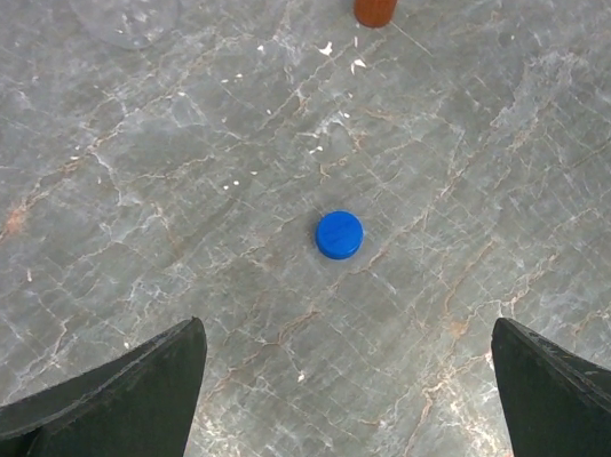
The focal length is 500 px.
Is the blue cap near [338, 229] aligned with the gripper's forward direction to within 0.04 meters? (Y/N) N
To get the bottle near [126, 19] to the horizontal middle of the wrist-camera image, which way does it need to be moved sideways? Right
If the robot picked up the bottle and carried it over to the blue cap near [338, 229], would it move up or down in the image? Down
Would 0.6 meters of travel straight ahead put the fingertips further forward than the bottle? (Y/N) Y
